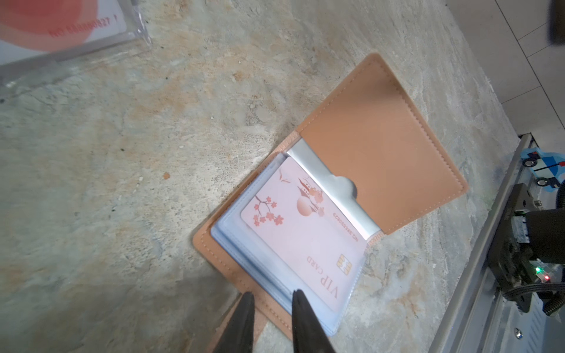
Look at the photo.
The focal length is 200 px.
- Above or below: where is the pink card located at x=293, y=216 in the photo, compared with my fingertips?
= above
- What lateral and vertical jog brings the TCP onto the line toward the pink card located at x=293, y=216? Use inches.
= right by 0.5, up by 0.7
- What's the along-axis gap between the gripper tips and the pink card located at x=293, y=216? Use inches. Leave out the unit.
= 1.5
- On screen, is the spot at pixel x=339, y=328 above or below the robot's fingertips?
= below
